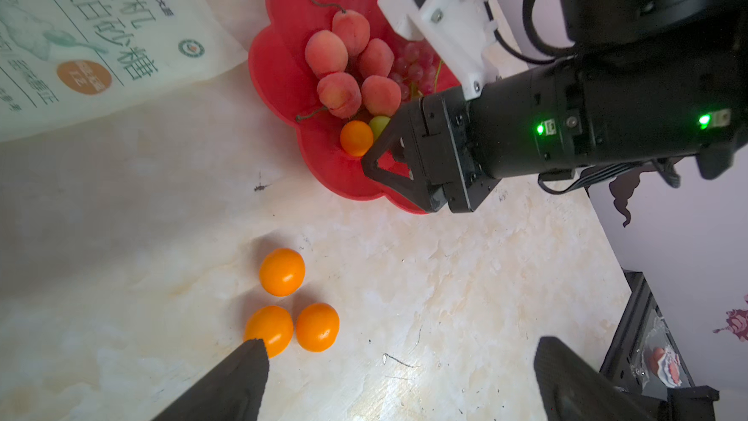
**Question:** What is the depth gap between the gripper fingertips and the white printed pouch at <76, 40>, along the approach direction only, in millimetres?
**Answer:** 159 mm.

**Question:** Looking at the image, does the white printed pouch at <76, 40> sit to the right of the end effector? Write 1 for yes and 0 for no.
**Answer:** 0

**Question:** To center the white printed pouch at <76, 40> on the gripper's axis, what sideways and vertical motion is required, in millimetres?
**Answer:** Left 219 mm and up 88 mm.

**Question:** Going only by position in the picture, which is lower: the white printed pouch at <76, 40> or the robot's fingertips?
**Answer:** The robot's fingertips.

